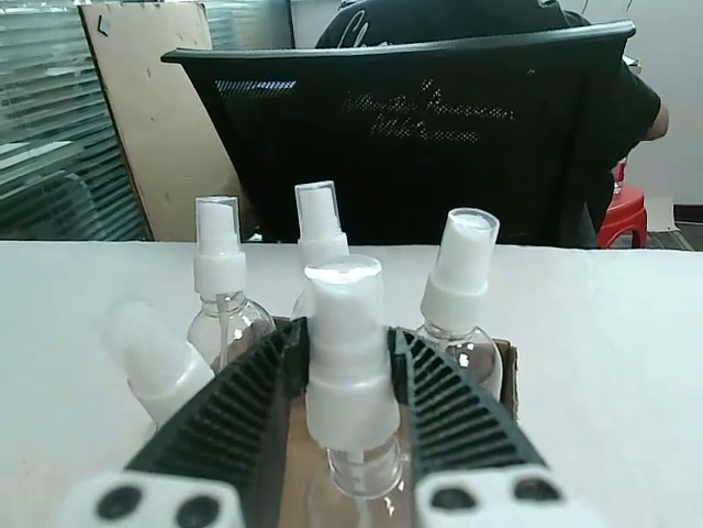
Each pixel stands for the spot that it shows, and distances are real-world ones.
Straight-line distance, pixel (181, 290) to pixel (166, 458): 14.6 inches.
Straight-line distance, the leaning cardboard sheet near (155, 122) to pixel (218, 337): 45.3 inches.
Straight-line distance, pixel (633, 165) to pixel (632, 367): 73.7 inches.
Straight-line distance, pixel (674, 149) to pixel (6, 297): 83.5 inches.
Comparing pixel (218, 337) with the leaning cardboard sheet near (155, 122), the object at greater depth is the leaning cardboard sheet near (155, 122).
